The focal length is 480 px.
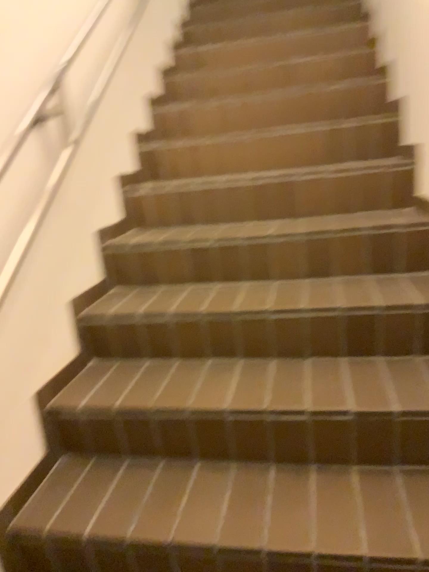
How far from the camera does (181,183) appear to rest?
2035 millimetres

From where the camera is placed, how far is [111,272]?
1.82 meters

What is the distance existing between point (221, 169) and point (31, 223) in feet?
3.59

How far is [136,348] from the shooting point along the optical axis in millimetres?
1613

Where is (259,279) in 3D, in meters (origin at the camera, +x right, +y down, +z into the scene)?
(0.17, 0.00, 1.74)

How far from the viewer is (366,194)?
186 cm

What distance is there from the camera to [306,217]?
1.90 m

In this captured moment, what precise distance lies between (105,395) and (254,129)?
1.39m

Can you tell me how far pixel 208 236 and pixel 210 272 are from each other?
0.13 m

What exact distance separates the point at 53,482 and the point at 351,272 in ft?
3.75

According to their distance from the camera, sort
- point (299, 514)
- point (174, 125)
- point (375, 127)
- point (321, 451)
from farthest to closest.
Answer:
point (174, 125), point (375, 127), point (321, 451), point (299, 514)

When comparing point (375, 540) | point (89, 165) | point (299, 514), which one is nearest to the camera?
point (375, 540)

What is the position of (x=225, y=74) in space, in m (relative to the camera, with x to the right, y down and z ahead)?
(0.07, -1.15, 2.69)

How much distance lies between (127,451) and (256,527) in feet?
1.50

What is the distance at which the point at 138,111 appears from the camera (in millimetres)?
2248

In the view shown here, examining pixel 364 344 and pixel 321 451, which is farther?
pixel 364 344

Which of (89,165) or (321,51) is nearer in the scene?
(89,165)

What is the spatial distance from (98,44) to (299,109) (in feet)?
3.09

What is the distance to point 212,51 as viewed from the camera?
2881 mm

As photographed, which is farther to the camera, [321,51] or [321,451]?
[321,51]

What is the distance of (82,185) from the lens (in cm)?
167

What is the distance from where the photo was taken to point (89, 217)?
171 cm

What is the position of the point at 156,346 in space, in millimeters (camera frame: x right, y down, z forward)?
(-189, 221, 1595)
